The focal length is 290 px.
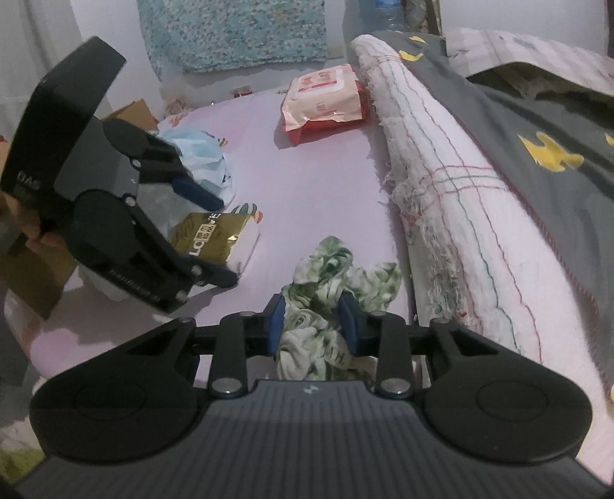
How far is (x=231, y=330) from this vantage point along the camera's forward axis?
0.09 meters

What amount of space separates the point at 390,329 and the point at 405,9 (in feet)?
6.06

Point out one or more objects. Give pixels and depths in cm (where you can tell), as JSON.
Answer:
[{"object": "green-and-white crumpled cloth", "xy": [338, 284]}, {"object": "water bottle", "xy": [383, 12]}, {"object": "cardboard box", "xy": [34, 268]}, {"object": "rolled white blanket", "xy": [453, 200], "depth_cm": 19.1}]

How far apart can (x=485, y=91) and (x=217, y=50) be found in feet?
5.54

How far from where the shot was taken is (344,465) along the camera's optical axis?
0.04m

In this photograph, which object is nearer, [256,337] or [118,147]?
[256,337]

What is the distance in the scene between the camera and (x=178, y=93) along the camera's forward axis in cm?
154.9

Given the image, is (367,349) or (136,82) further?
(136,82)

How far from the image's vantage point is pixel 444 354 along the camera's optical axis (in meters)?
0.07

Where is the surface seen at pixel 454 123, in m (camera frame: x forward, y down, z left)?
(0.259, -0.133, -0.149)

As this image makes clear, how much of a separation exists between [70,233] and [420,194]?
237 millimetres

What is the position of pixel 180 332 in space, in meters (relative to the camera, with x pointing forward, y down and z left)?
(0.081, 0.027, 0.042)

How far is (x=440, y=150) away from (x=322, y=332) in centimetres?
19.0

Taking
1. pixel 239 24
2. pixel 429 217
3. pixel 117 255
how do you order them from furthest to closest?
1. pixel 239 24
2. pixel 429 217
3. pixel 117 255

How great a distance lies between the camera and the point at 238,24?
128.6 cm

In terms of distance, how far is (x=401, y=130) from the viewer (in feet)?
0.85

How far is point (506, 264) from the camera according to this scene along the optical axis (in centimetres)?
15.0

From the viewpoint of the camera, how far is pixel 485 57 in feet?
1.10
